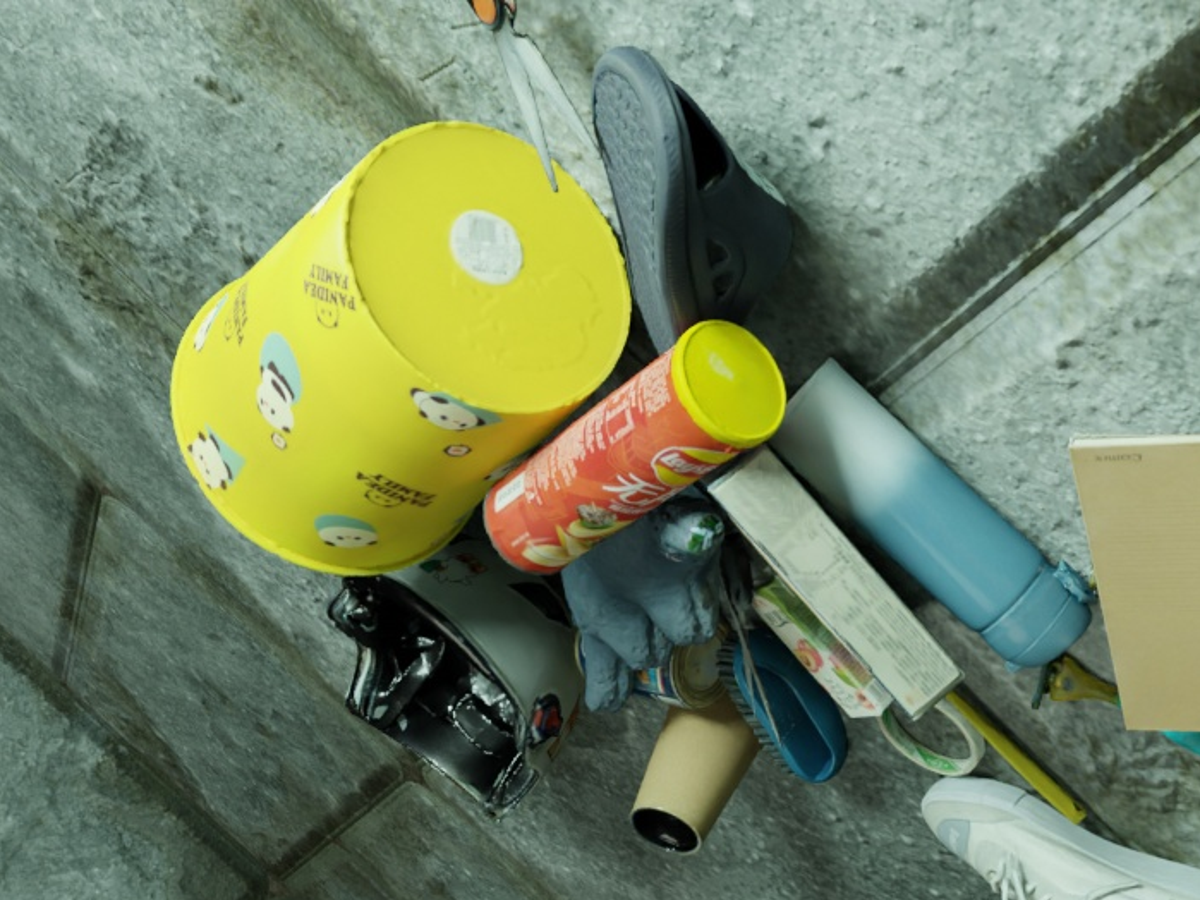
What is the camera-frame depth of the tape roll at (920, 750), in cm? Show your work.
Edges: (884, 736), (982, 737)
Actual size parallel to the image plane ~ 7.1 cm
Apparent size = sqrt((982 - 884)**2 + (737 - 736)**2) = 98 px
Focal length ~ 1580 px
Depth = focal length * actual size / apparent size = 1580 * 7.1 / 98 = 114.5 cm
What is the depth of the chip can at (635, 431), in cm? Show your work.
Edges: (506, 562), (768, 351)
Actual size parallel to the image plane ~ 19.4 cm
Apparent size = sqrt((768 - 506)**2 + (562 - 351)**2) = 336 px
Depth = focal length * actual size / apparent size = 1580 * 19.4 / 336 = 91.2 cm
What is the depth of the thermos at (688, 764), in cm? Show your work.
Edges: (731, 698), (645, 840)
Actual size parallel to the image plane ~ 13.3 cm
Apparent size = sqrt((731 - 645)**2 + (840 - 698)**2) = 166 px
Depth = focal length * actual size / apparent size = 1580 * 13.3 / 166 = 126.6 cm
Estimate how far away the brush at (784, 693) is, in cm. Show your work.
Edges: (731, 633), (839, 771)
Actual size parallel to the image plane ~ 13.2 cm
Apparent size = sqrt((839 - 731)**2 + (771 - 633)**2) = 175 px
Depth = focal length * actual size / apparent size = 1580 * 13.2 / 175 = 119.2 cm
